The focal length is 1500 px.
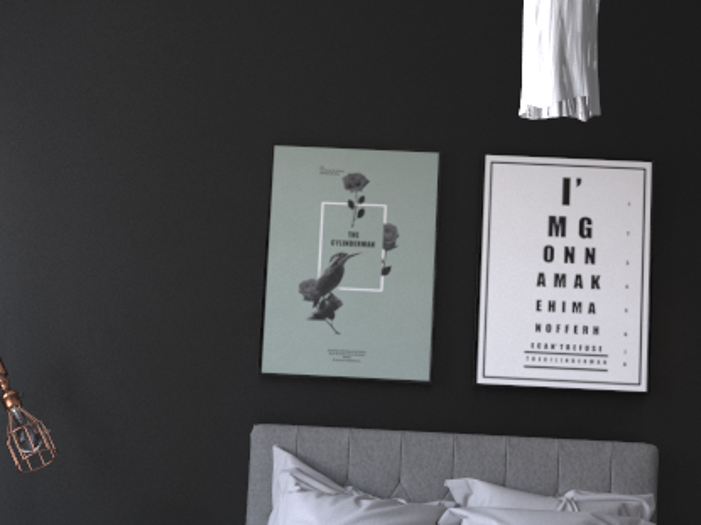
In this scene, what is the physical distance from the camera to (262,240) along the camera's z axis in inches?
271

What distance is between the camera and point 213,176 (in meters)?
6.93

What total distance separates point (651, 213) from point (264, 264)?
5.81ft

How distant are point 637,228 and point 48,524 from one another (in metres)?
2.98

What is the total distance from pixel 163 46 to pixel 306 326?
1.49 metres

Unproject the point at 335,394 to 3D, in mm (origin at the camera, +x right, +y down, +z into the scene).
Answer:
(-70, 598, 6778)

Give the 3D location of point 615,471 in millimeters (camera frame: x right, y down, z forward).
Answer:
(1157, 916, 6555)

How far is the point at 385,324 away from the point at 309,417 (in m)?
0.54

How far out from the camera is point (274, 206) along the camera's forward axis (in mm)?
6857

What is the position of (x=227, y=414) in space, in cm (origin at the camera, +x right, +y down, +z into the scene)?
(-56, 69, 677)

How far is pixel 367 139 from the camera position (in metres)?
6.95

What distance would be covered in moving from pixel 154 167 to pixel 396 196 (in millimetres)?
1128

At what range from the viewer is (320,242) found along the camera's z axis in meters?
6.83

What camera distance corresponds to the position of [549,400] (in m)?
6.77

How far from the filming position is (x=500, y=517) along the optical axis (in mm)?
6085

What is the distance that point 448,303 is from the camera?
6.84m

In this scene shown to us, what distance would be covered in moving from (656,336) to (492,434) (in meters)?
0.87

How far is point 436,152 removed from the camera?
6892 millimetres
